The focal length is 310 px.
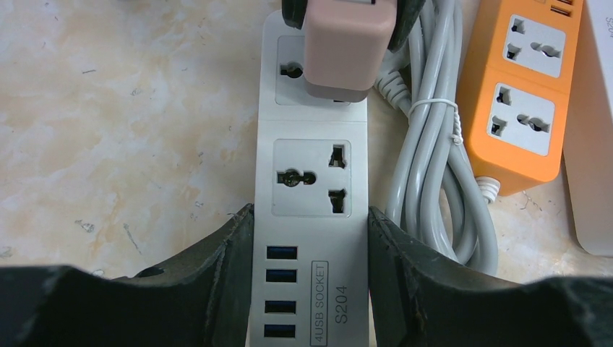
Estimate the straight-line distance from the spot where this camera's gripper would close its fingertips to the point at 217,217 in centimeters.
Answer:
5.3

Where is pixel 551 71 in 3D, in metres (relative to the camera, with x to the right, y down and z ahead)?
(0.134, -0.057, 0.172)

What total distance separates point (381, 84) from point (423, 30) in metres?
0.036

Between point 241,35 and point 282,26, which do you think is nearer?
point 282,26

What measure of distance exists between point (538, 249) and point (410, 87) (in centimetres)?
12.0

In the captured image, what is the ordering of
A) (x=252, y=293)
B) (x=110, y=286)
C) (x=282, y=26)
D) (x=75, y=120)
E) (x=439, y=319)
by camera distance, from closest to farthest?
1. (x=110, y=286)
2. (x=439, y=319)
3. (x=252, y=293)
4. (x=282, y=26)
5. (x=75, y=120)

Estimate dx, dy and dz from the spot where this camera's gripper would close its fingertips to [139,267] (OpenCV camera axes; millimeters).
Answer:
(-87, 28, 7)

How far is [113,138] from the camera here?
173 millimetres

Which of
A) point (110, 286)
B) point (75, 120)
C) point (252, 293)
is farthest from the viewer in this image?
point (75, 120)

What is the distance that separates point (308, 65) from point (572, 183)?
0.582 feet

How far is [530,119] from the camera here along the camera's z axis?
6.50 inches

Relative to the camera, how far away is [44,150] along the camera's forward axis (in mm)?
168

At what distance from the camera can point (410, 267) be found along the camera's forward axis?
0.270ft

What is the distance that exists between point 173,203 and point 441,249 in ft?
0.440

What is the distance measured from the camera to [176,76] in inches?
7.32

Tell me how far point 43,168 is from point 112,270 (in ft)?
0.223

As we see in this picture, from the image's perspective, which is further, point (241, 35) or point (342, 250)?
point (241, 35)

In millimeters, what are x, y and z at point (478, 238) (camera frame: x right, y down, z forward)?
(77, 30, 143)

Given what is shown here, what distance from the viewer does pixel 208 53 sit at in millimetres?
192

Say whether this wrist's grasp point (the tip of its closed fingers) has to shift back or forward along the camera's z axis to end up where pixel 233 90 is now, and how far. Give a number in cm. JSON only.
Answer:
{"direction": "forward", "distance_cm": 3.7}

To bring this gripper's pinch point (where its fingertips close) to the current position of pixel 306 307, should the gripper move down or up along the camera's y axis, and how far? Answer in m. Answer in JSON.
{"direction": "down", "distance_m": 0.034}

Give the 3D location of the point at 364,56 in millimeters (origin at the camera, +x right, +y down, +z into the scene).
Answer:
(17, -37, 98)

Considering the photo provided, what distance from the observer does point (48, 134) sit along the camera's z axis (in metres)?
0.170

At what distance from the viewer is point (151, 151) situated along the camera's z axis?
0.566ft

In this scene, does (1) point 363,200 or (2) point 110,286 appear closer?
(2) point 110,286

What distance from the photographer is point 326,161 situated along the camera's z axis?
13.7 cm

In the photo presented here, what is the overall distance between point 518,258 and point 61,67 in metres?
0.286
